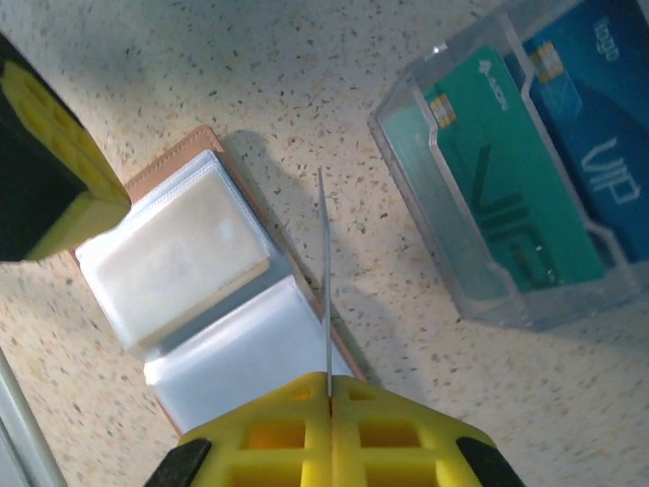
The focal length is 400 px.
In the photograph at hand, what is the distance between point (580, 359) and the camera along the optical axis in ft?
0.58

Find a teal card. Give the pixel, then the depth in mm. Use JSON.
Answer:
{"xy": [497, 193], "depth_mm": 147}

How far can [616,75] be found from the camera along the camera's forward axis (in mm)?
121

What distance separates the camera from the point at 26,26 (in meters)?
0.21

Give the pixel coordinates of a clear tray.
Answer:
(477,274)

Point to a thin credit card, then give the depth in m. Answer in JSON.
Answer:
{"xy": [325, 264], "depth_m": 0.191}

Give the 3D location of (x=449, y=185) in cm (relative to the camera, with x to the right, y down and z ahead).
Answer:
(4.8, -2.4, 15.2)

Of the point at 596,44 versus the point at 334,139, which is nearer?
the point at 596,44

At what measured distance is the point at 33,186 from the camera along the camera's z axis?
4.65 inches

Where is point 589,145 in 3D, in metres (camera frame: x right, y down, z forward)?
(0.089, -0.034, 0.132)

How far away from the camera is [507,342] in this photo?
181 millimetres

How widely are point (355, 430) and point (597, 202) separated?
12.3cm

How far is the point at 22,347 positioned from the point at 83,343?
4.2 centimetres

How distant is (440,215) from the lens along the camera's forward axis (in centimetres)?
16.6

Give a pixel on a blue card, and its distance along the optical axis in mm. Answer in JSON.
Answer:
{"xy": [598, 152], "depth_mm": 131}

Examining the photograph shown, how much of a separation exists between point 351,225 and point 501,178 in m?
0.07

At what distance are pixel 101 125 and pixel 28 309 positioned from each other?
0.12m

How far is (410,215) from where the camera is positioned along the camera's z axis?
184 millimetres

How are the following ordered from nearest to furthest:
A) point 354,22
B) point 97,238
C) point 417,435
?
1. point 417,435
2. point 354,22
3. point 97,238

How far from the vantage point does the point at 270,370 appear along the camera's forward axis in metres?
0.19
